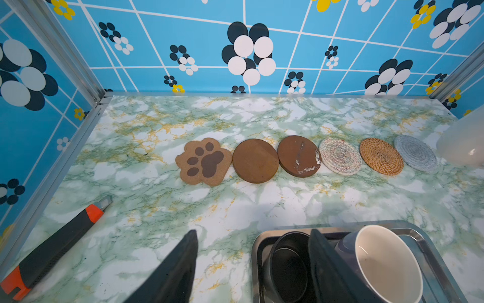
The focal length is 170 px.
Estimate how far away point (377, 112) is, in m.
0.552
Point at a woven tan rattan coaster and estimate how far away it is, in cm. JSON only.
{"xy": [380, 156], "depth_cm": 44.2}
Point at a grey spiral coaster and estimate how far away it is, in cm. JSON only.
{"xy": [416, 152], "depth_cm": 45.9}
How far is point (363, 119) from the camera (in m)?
0.529
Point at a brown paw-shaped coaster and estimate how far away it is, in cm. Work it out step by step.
Location: (204, 162)
Edge pixels: (191, 184), (214, 139)
Apparent size = sqrt((214 - 191)**2 + (184 - 139)**2) = 51 px
True size ~ 11.6 cm
Depth = focal length * true size / apparent size = 170 * 11.6 / 51 = 38.7 cm
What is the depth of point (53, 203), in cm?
32.0
